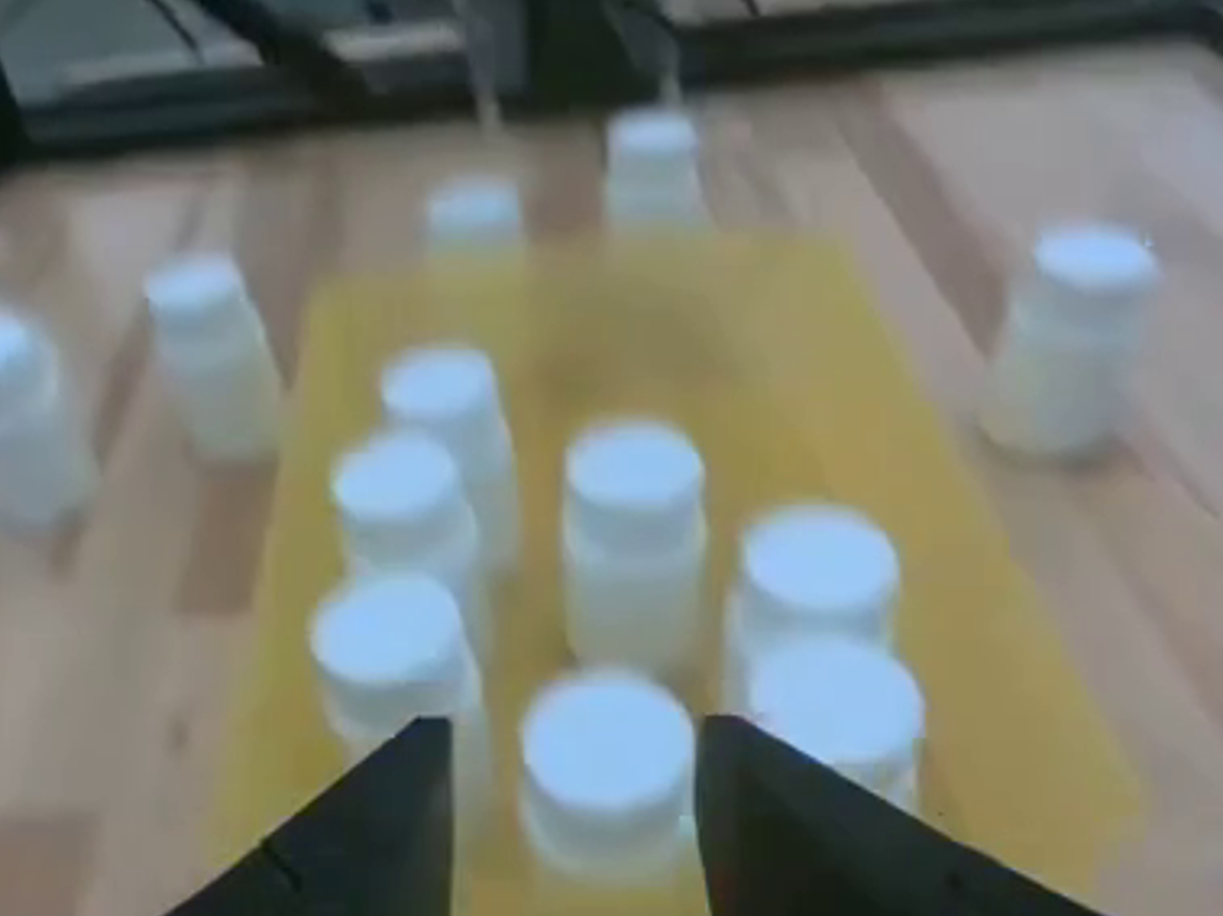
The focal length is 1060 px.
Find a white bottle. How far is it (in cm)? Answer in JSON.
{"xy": [635, 532], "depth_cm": 27.1}
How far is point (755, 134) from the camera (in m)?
0.582
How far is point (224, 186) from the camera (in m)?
0.608
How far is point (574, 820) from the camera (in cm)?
21.2
